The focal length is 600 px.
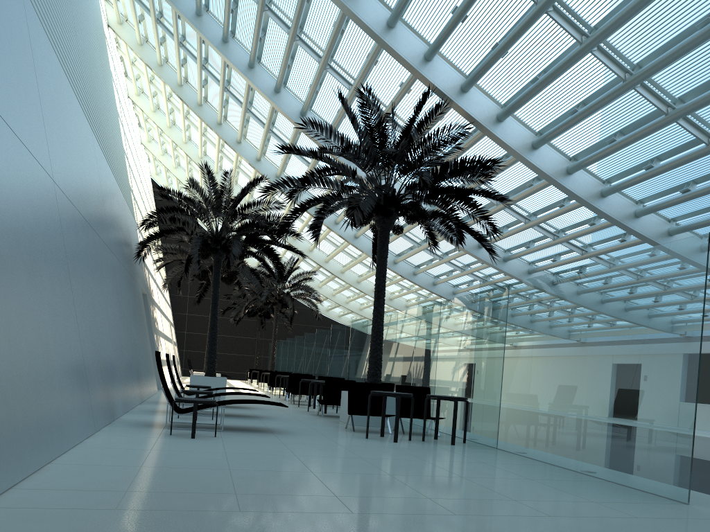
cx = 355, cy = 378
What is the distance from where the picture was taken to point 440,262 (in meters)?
22.2

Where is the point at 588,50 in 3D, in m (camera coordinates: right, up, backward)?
(3.76, 5.29, -9.75)

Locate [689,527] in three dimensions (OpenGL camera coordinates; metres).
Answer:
(2.67, -1.19, -4.83)

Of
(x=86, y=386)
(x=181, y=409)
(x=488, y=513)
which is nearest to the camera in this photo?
(x=488, y=513)

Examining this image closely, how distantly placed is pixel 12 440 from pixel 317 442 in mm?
4562

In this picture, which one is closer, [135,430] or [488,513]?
[488,513]

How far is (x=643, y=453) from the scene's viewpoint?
649cm

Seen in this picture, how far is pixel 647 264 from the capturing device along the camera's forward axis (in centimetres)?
662

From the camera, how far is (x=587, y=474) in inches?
291

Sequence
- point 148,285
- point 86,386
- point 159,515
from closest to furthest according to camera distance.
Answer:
point 159,515 < point 86,386 < point 148,285

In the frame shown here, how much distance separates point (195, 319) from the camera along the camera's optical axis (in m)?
41.1

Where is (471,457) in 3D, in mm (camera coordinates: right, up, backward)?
(1603, -1087, -8293)

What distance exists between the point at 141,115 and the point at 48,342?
1109 inches

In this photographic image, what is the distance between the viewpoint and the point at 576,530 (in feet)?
14.6

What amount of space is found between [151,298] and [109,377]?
1353cm

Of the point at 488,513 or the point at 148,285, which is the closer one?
the point at 488,513

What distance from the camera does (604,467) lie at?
709cm

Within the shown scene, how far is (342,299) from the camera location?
3674cm

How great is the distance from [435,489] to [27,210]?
16.3 ft

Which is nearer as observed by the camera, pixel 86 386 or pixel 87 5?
pixel 86 386

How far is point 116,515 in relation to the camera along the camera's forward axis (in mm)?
3911

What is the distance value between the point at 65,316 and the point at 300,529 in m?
4.83

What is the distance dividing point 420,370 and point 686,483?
268 inches
